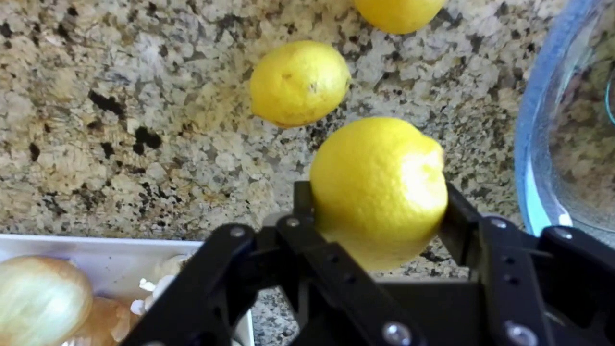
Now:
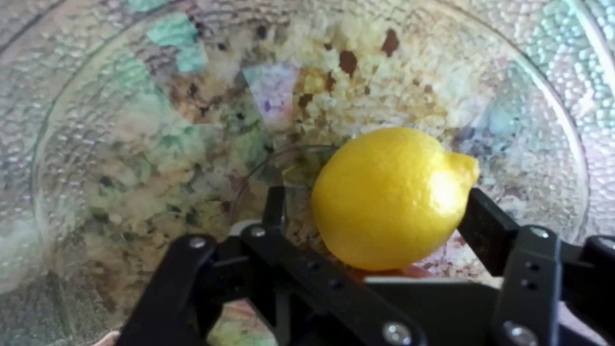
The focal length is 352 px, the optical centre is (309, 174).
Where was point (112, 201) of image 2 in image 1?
[532, 63]
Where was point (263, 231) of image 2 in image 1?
on the gripper
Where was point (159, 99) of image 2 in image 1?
out of view
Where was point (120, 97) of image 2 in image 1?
out of view
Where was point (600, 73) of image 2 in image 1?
out of view
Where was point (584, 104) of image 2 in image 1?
out of view
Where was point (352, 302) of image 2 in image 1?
on the gripper
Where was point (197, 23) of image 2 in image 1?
out of view
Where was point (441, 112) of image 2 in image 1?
out of view
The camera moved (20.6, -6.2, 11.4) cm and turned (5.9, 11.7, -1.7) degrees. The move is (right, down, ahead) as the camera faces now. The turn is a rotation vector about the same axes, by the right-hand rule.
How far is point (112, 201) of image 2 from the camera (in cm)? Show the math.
Match in image 1: (532, 63)
Lens distortion: small
Without the rotation = (532, 63) rotated by (-5.9, -11.7, 1.7) degrees = (440, 115)
Disparity in x = 440 - 112 = 328 px
Pixels from centre = 440 - 309 = 131 px
Depth = (focal length * move right - pixels from centre * move ahead) / disparity = (352 * 20.6 - 131 * 11.4) / 328 = (7251.2 - 1493.4) / 328 = 5757.8 / 328 = 17.6 cm
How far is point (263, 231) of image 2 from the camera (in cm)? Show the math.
Match in image 1: it moves with the camera, so can't triangulate
Depth ≈ 11.8 cm
